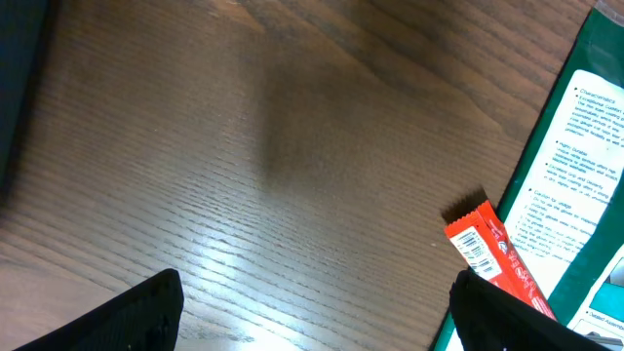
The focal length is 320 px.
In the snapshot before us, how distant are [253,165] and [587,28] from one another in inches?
8.77

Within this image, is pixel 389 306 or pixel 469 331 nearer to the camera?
pixel 469 331

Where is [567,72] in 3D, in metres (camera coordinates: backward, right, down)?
(-0.195, 0.157, -0.065)

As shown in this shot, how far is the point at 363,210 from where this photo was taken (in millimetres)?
200

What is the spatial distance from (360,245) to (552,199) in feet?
0.401

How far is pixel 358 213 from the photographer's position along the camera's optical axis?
7.88 inches

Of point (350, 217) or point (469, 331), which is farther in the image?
point (350, 217)

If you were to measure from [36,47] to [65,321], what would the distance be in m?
0.166

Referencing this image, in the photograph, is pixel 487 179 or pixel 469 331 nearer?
pixel 469 331

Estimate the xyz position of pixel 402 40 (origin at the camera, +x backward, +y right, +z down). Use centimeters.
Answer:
(-19.0, 5.2, -8.2)

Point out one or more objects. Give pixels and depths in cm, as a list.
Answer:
- red bar [492, 258]: 18.9 cm

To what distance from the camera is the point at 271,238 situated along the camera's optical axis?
19.9 centimetres

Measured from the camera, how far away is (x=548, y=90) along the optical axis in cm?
19.8

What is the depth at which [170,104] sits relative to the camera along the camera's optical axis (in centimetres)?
18.7

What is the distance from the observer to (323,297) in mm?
205

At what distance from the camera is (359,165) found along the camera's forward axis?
0.646 feet

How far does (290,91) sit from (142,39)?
90 millimetres

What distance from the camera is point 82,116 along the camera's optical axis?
185 millimetres
